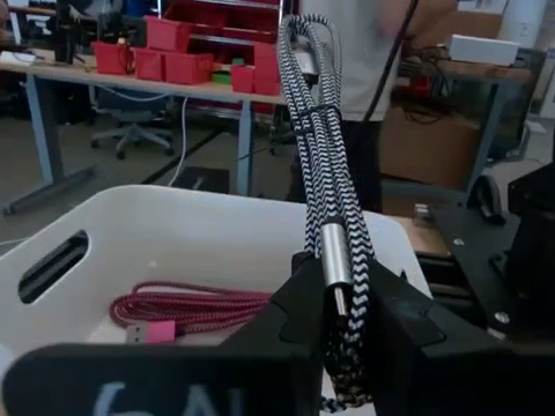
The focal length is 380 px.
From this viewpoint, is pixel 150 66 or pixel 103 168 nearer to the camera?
pixel 150 66

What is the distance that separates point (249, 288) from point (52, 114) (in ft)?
8.030

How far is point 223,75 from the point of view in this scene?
172.4cm

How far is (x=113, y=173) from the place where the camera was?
8.905 feet

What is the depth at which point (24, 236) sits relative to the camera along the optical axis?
6.238 ft

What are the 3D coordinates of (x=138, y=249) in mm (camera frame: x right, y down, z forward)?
(-92, 28, 259)

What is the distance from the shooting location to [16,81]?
3700mm

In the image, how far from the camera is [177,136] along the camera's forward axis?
341.9cm

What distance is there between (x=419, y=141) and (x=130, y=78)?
1.362 metres

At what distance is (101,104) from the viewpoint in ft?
9.982

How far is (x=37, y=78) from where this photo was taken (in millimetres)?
2094

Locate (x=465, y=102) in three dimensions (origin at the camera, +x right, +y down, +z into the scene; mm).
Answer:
(935, -527, 1783)

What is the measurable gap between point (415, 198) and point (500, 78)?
66.2 cm

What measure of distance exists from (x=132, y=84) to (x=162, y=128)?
5.860 feet

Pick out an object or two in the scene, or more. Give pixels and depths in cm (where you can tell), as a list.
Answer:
- grey black-and-white braided cable [313, 138]
- silver plug [332, 260]: 8.9 cm
- maroon cable [187, 311]

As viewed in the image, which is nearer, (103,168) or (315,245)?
(315,245)

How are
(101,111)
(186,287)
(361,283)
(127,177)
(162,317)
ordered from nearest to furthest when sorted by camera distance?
(361,283) → (162,317) → (186,287) → (127,177) → (101,111)

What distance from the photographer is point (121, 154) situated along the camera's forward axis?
3048 millimetres
